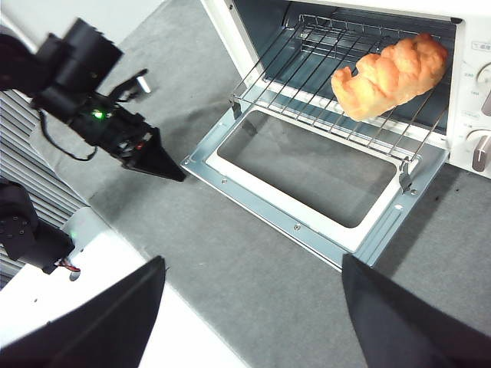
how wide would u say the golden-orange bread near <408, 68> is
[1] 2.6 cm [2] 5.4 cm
2

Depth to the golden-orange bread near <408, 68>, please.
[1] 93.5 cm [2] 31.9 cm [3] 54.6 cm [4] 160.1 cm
2

